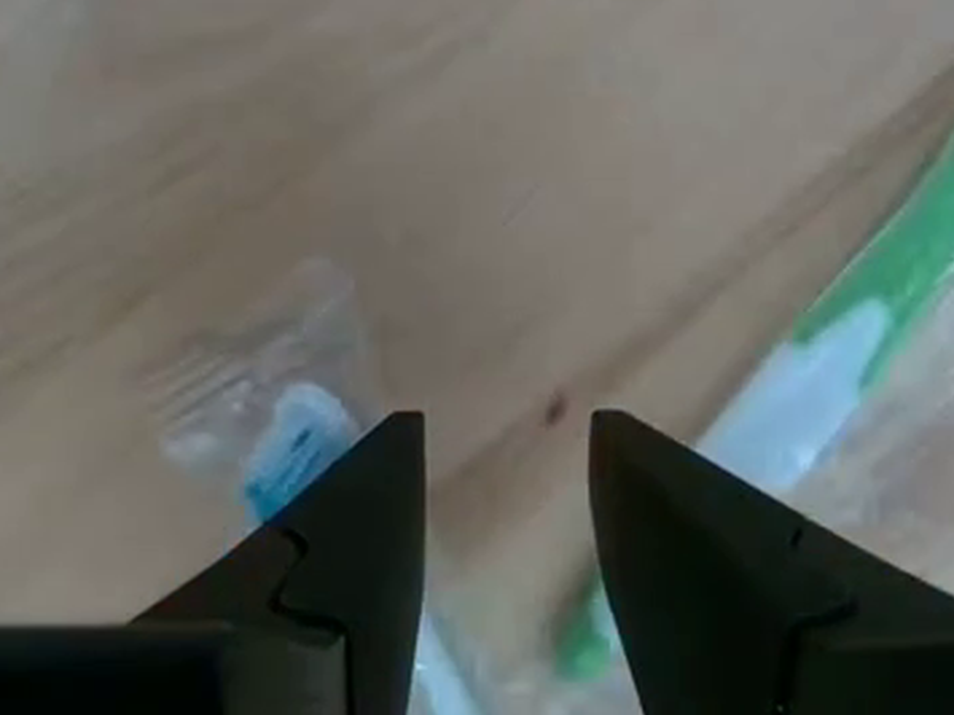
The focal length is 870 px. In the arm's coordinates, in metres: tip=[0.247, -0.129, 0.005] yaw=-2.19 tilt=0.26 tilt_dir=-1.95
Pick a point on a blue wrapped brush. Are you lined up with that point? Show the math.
Blue wrapped brush: pixel (275, 442)
Where the gripper would land: (474, 402)
Offset right in the picture ≈ -0.028 m
Offset up in the picture ≈ -0.003 m
Picture right, in the arm's axes = (cos(yaw), sin(yaw)) = (cos(-2.19), sin(-2.19)) = (-0.580, -0.814)
Picture up, in the arm's axes = (-sin(yaw), cos(yaw)) = (0.814, -0.580)
Move = offset right * picture right + offset up * picture up = -0.028 * (-0.580, -0.814) + (-0.003) * (0.814, -0.580) = (0.014, 0.025) m
Target = tip + move = (0.247, -0.129) + (0.014, 0.025) = (0.261, -0.104) m
Distance to move = sqrt(0.014^2 + 0.025^2) = 0.029 m
Lined up (within 0.02 m)? 0.029 >= 0.02, so no
